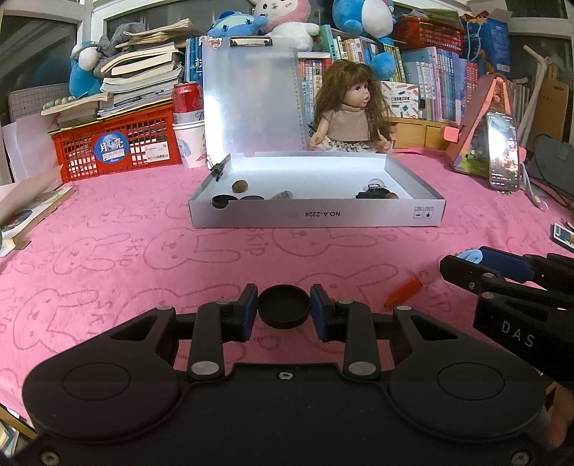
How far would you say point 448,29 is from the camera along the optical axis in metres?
0.528

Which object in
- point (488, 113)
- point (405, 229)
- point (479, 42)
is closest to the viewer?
point (405, 229)

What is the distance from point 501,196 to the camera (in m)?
0.389

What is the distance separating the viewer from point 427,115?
0.625 m

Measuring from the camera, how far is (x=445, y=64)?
578mm

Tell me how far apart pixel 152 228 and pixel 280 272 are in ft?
0.590

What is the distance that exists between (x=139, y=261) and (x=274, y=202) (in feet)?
0.510

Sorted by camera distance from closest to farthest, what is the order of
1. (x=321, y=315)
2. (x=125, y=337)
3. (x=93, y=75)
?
1. (x=125, y=337)
2. (x=321, y=315)
3. (x=93, y=75)

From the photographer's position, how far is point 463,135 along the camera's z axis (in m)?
0.479

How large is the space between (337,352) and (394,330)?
0.272 feet

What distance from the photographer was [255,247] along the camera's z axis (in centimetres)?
26.5

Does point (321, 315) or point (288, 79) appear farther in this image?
point (288, 79)

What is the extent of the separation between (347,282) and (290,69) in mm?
526

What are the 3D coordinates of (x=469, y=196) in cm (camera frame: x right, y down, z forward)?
(32.3, -5.0, 38.7)

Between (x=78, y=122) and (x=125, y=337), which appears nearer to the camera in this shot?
(x=125, y=337)

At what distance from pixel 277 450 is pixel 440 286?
0.217 meters

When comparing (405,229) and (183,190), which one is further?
(183,190)

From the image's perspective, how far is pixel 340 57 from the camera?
1.959 ft

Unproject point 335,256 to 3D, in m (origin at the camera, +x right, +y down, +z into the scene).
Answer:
(0.048, 0.030, 0.248)

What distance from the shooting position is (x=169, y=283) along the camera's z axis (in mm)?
216

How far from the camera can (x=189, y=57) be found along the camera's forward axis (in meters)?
0.493

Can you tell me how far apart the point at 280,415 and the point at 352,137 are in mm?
582

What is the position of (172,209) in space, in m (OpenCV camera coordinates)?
(-0.156, -0.022, 0.347)
